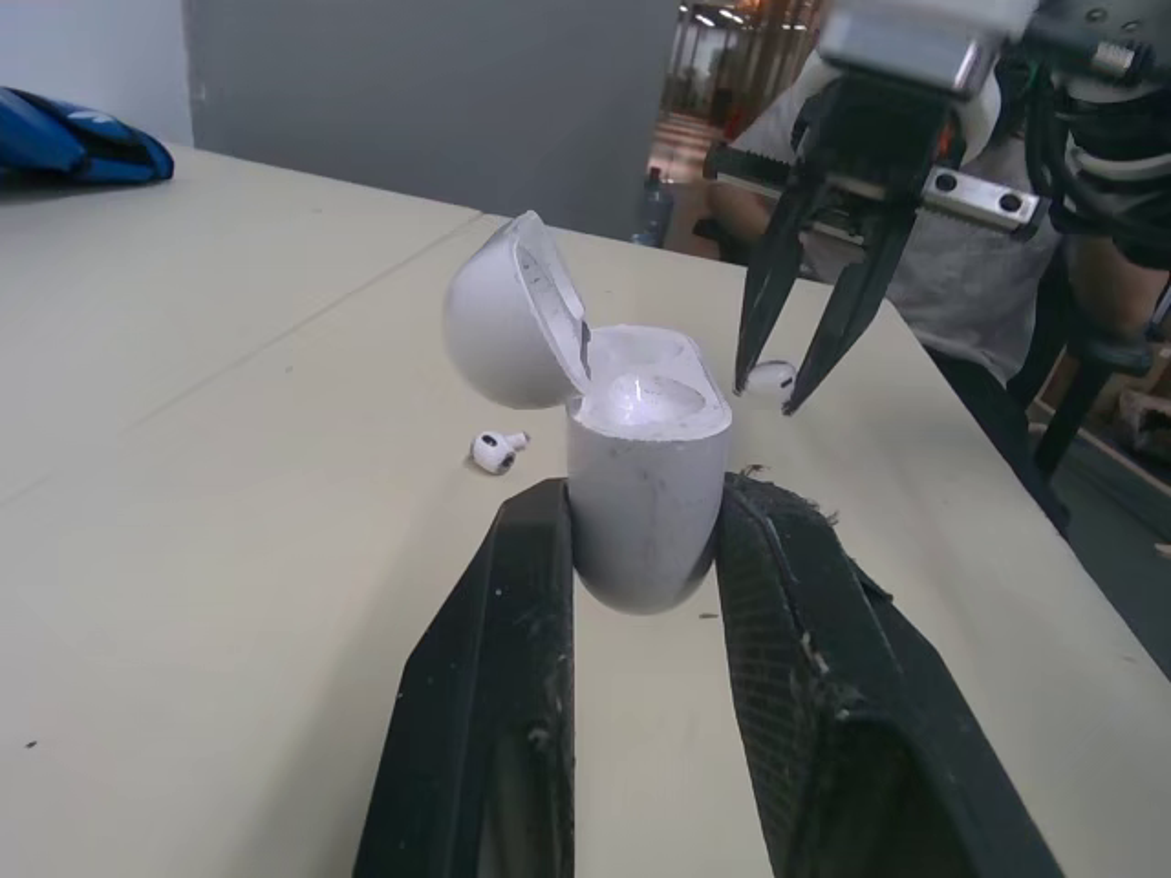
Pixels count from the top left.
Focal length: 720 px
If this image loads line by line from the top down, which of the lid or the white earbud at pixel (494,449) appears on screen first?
the lid
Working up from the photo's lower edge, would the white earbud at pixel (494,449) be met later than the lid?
no
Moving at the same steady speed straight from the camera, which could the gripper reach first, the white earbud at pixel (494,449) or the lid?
the lid
